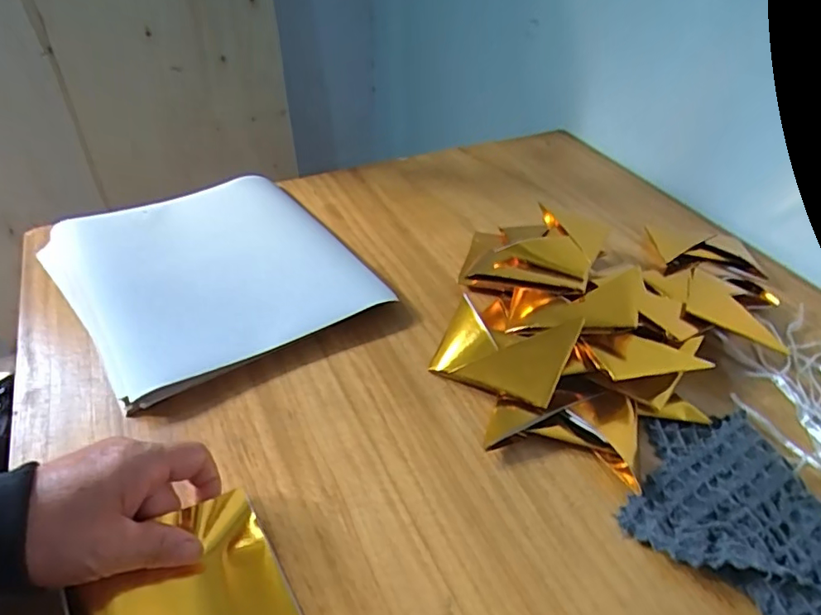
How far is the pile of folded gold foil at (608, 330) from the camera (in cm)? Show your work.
Endpoints: (460, 270), (785, 355)
True size ≈ 28.2 cm
Size in the image = √((785 − 460)² + (355 − 270)²) = 336 px
Focal length ≈ 540 px
Depth = focal length × true size ÷ size in the image = 540 × 28.2 ÷ 336 = 45.3 cm
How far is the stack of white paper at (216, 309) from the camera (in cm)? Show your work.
Endpoints: (108, 384), (373, 270)
True size ≈ 26.4 cm
Size in the image = √((373 − 108)² + (384 − 270)²) = 288 px
Depth = focal length × true size ÷ size in the image = 540 × 26.4 ÷ 288 = 49.5 cm
